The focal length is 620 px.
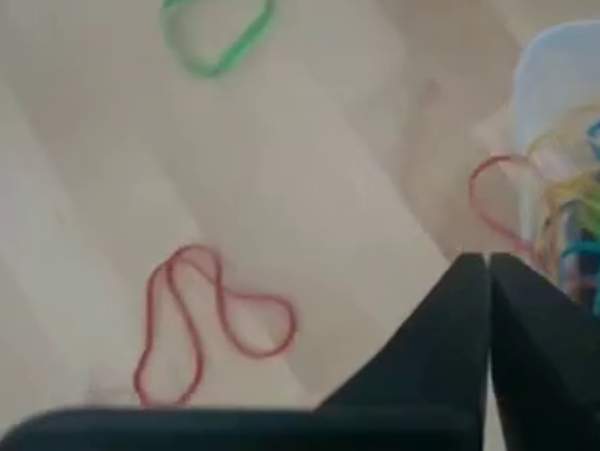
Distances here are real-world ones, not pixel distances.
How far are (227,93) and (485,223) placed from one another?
0.494 ft

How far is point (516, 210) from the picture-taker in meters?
0.29

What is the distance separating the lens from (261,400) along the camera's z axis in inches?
12.46

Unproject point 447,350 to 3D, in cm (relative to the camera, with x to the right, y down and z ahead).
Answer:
(1.6, 1.3, 6.7)

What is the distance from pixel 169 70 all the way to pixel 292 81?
6.7cm

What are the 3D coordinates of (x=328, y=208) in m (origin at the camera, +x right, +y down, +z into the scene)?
(0.015, -0.009, 0.317)

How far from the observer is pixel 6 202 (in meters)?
0.36

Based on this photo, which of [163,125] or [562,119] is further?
[163,125]

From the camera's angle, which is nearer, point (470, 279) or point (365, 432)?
point (365, 432)

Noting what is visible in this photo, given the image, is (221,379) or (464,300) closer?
(464,300)

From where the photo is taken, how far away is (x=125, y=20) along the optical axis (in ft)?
1.16

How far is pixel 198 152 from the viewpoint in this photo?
33.6 cm

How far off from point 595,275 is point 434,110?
0.11 m

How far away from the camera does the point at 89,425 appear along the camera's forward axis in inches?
1.49

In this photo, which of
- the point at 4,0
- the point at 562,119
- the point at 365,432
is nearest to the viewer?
the point at 365,432

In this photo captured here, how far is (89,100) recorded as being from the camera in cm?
35.4

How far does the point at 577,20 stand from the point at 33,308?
31.5cm

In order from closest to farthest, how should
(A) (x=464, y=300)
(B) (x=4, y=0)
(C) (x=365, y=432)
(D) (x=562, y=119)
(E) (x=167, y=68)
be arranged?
(C) (x=365, y=432) < (A) (x=464, y=300) < (D) (x=562, y=119) < (E) (x=167, y=68) < (B) (x=4, y=0)

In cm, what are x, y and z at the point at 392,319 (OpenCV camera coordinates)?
(4.5, 4.6, 30.4)

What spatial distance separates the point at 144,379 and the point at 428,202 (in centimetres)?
16.5

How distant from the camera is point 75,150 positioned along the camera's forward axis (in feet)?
1.16

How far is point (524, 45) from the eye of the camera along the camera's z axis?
11.78 inches

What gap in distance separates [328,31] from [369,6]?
2.5 centimetres
